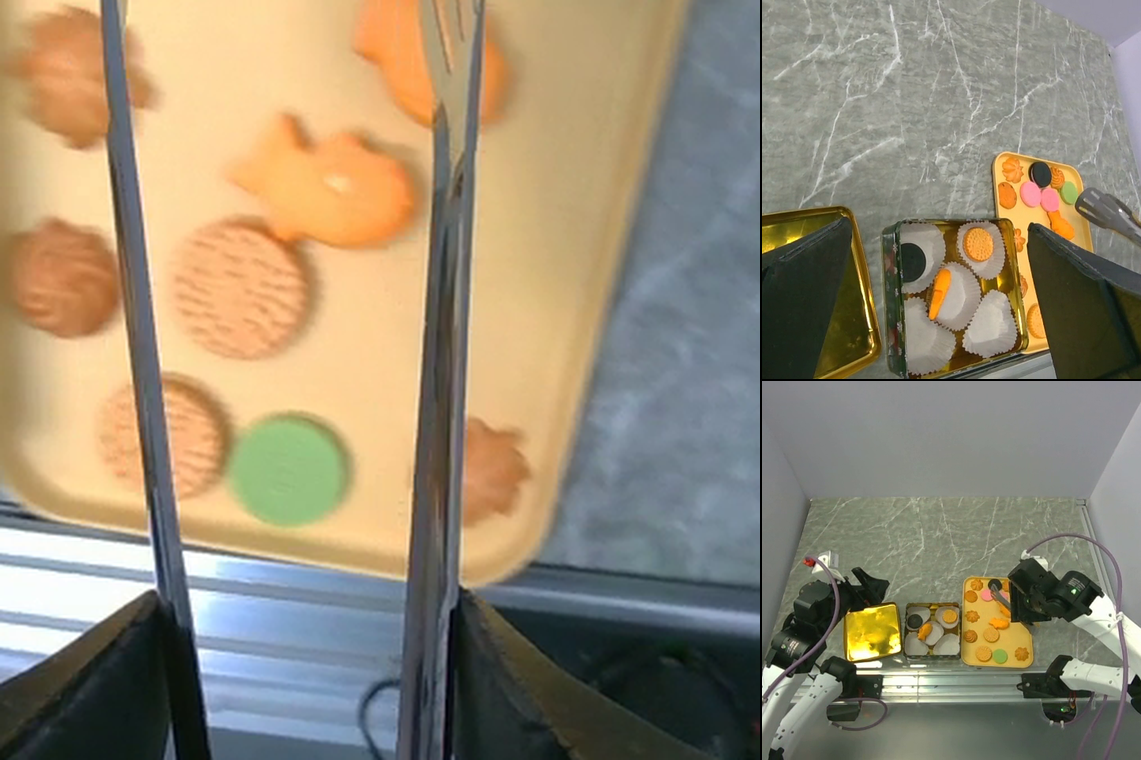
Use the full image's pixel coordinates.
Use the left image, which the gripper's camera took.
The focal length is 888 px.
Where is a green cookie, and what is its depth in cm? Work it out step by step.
Position in the image: (291, 468)
Edges: (259, 423), (323, 519)
Apparent size = sqrt((323 - 259)**2 + (519 - 423)**2) = 115 px
Actual size ~ 4.4 cm
Depth = focal length * actual size / apparent size = 888 * 4.4 / 115 = 34.0 cm
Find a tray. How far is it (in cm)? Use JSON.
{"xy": [560, 264], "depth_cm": 30.4}
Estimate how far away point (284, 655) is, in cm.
38.4
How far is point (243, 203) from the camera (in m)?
0.306
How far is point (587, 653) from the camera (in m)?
0.356
